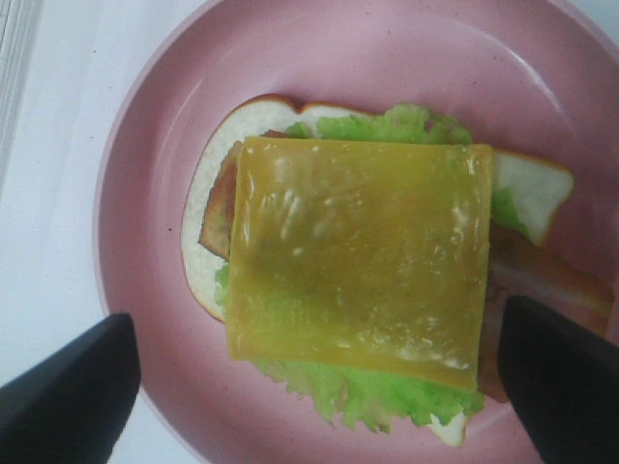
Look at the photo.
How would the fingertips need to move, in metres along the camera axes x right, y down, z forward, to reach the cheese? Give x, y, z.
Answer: (0.017, -0.021, 0.039)
